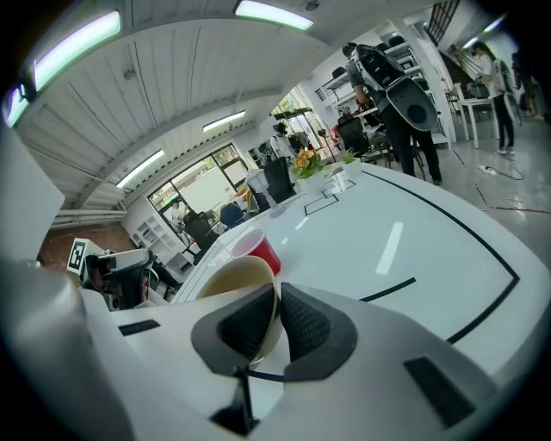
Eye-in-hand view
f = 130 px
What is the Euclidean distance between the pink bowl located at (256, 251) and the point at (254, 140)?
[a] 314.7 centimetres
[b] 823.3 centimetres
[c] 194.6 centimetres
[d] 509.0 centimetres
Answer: [d]
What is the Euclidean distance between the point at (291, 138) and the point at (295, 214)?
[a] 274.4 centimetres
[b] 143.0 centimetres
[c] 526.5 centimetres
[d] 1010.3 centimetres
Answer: [c]
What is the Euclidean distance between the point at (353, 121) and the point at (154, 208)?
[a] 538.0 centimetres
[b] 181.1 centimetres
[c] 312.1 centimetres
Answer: [a]
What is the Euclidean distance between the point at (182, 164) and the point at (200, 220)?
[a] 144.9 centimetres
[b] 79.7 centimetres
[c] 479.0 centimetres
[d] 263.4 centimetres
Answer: [d]
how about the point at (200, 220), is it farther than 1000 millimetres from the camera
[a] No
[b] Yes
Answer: [b]
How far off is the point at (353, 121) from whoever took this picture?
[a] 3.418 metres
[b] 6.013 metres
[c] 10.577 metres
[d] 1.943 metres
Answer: [d]
